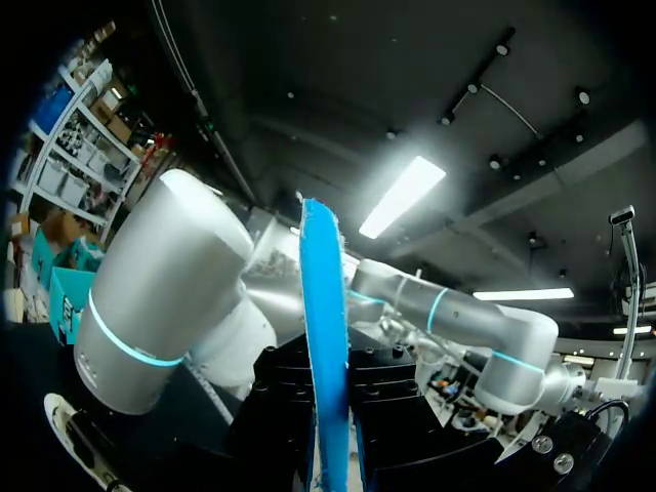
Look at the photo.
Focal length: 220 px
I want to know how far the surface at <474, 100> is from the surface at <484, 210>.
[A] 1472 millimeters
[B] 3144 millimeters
[A]
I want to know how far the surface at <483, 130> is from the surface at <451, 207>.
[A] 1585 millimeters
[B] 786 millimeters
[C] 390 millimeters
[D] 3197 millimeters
[A]
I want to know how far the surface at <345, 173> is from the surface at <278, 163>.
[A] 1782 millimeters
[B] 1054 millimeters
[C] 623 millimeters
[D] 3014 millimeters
[A]
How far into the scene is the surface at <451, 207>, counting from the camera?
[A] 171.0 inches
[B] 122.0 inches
[B]
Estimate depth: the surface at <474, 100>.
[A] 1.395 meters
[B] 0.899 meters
[A]
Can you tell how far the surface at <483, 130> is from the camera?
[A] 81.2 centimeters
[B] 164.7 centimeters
[B]
